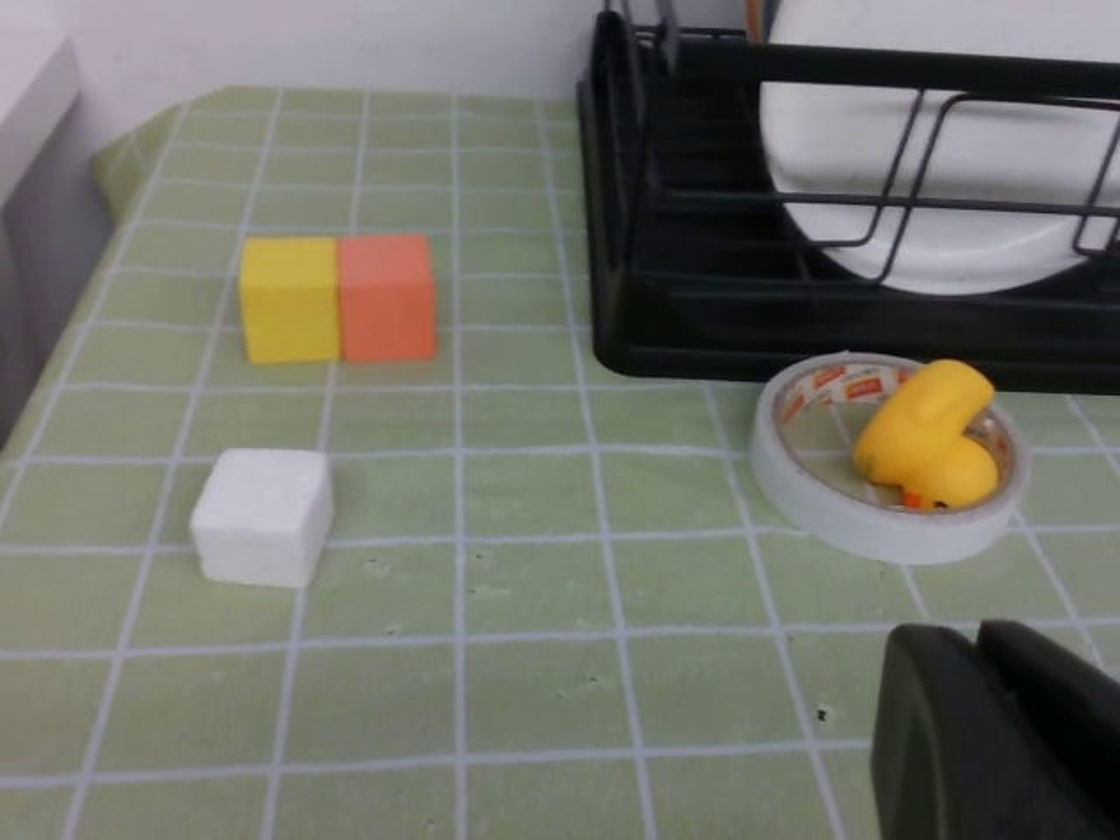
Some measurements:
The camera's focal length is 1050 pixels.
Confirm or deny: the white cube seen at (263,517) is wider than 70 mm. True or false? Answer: false
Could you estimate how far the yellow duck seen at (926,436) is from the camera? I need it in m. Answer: 0.370 m
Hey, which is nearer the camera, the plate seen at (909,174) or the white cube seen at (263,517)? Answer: the white cube
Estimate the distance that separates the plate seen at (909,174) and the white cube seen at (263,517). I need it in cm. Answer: 30.0 cm
